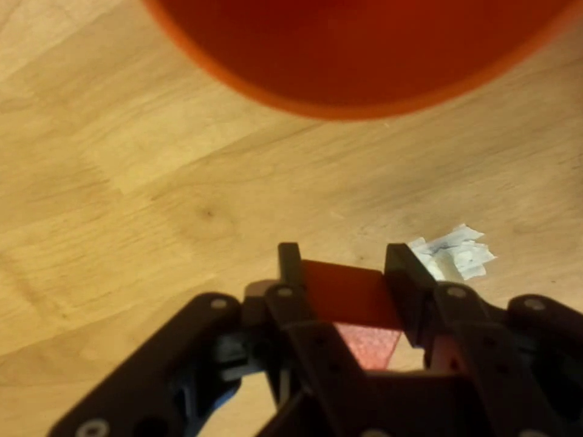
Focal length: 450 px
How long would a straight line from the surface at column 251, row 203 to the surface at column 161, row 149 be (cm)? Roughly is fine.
They're about 6 cm apart.

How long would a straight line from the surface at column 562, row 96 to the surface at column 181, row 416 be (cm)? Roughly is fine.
They're about 21 cm apart.

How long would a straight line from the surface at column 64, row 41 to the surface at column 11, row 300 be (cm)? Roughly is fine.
They're about 19 cm apart.

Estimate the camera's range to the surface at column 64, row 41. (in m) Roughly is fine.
0.19 m or so.

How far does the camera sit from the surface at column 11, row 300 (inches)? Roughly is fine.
Around 11 in.

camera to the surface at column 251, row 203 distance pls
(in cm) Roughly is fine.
That's 24 cm.

